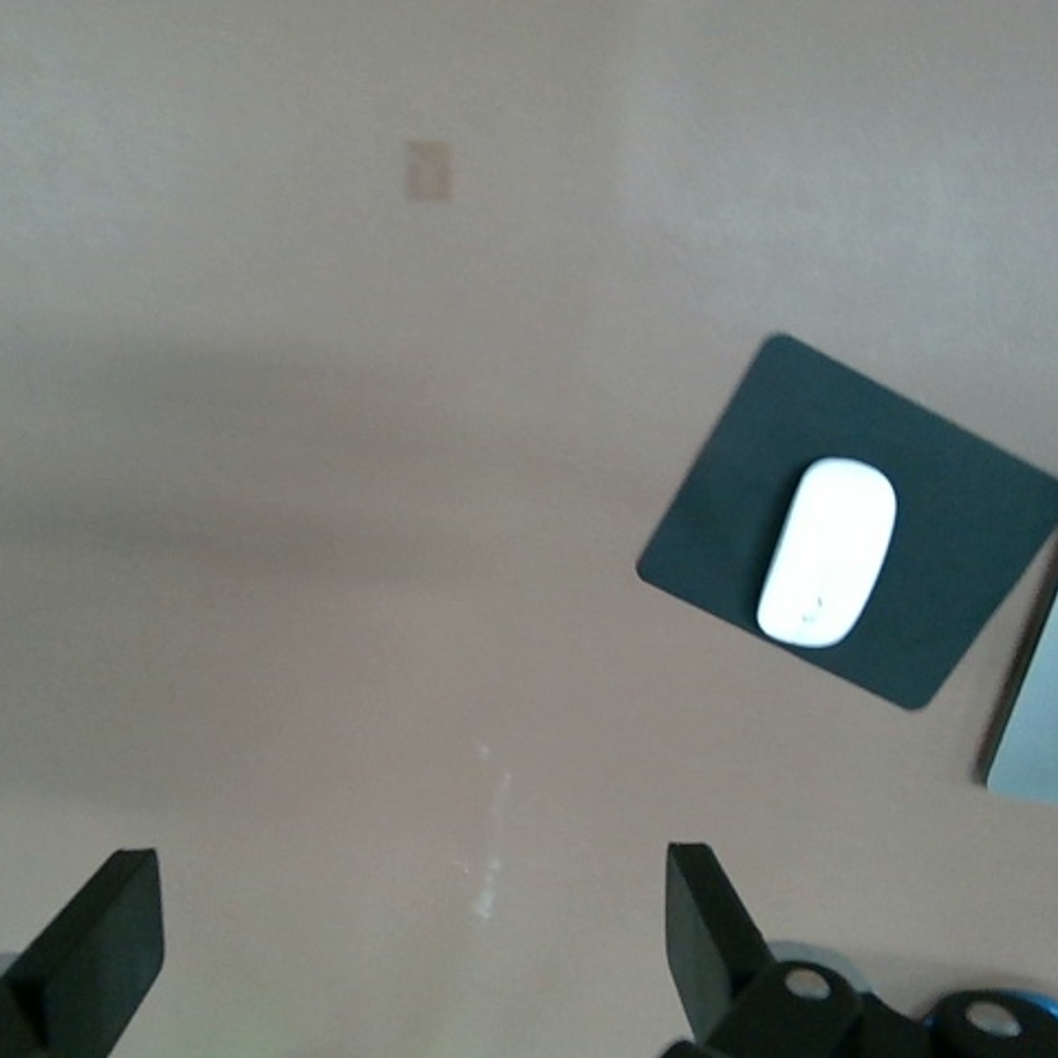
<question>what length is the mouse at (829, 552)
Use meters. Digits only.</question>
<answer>0.111</answer>
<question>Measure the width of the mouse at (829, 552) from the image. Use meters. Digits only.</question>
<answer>0.061</answer>
